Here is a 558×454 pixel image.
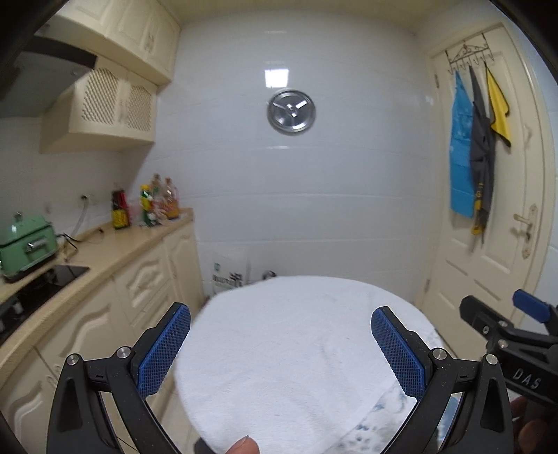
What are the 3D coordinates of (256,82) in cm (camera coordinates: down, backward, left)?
(-101.2, -120.1, 12.9)

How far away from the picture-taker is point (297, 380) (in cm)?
26.7

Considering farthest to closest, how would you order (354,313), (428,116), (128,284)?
(428,116) > (128,284) > (354,313)

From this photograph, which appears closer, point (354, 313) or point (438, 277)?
point (354, 313)

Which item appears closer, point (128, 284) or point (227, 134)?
point (128, 284)

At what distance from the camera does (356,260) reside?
147.9cm

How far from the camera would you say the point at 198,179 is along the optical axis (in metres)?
1.436

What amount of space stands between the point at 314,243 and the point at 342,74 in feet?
3.961

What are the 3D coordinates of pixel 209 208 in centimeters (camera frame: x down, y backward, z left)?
(-17.0, -148.9, 47.4)

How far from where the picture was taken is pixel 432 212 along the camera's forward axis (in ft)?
4.219

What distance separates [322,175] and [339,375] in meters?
1.242

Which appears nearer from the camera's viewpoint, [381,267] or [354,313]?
[354,313]

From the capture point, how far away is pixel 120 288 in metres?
0.582

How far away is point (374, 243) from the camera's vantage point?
4.657ft

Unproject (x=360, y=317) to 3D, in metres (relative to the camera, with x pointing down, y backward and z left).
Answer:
(0.173, -0.391, -0.172)

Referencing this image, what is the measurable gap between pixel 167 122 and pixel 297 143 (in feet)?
3.218

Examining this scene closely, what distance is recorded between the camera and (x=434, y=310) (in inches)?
46.78

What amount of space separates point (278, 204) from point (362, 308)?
108.6cm

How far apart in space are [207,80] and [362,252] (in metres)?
1.686

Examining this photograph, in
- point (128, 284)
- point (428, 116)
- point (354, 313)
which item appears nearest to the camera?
point (354, 313)

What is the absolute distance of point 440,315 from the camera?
3.613 feet

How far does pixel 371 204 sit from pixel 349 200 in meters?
0.162

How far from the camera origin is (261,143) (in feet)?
4.339
